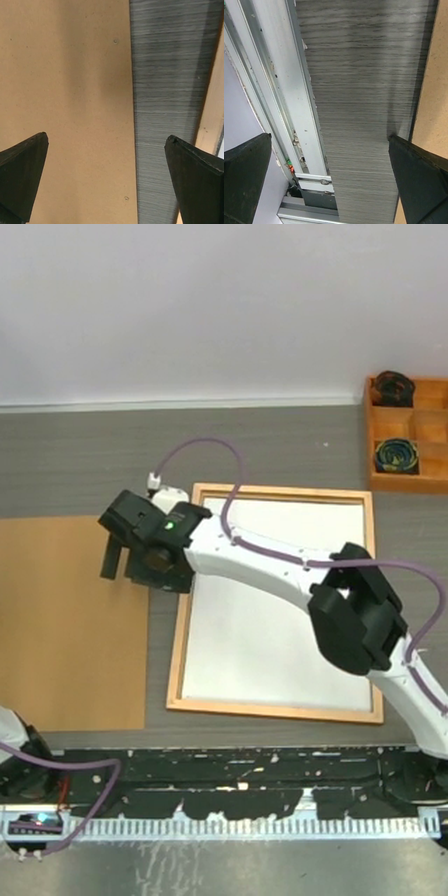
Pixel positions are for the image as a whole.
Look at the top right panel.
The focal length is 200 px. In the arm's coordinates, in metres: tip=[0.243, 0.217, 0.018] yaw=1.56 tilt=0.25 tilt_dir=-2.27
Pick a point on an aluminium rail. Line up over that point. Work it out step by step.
Aluminium rail: pixel (275, 60)
Going straight down, the gripper lands at: (332, 130)
Offset right in the picture ≈ -0.044 m
Offset up in the picture ≈ 0.047 m
Picture right, in the arm's axes = (cos(yaw), sin(yaw)) = (cos(1.56), sin(1.56)) = (0.011, 1.000)
Picture up, in the arm's axes = (-sin(yaw), cos(yaw)) = (-1.000, 0.011)
Move = offset right × picture right + offset up × picture up = -0.044 × (0.011, 1.000) + 0.047 × (-1.000, 0.011) = (-0.047, -0.043) m
Target = tip + move = (0.243, 0.217) + (-0.047, -0.043) = (0.196, 0.174) m
Distance to move = √((-0.047)² + (-0.043)²) = 0.064 m
Lined up already (within 0.02 m)? 0.064 ≥ 0.02, so no
